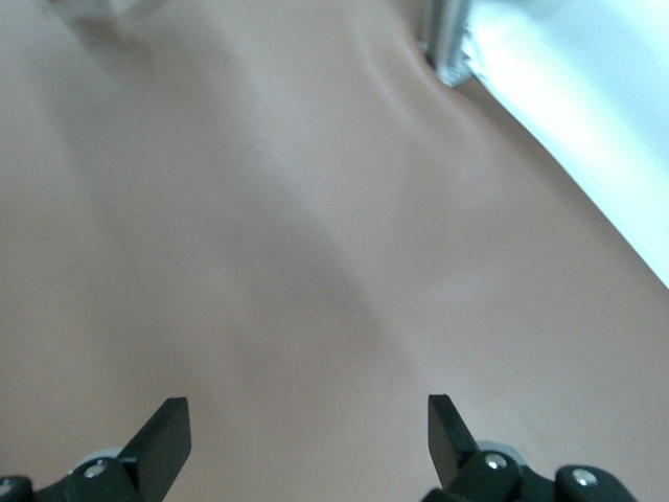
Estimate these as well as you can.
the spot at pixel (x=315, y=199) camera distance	20 in
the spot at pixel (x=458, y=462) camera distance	4 in
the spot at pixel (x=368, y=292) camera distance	19 in
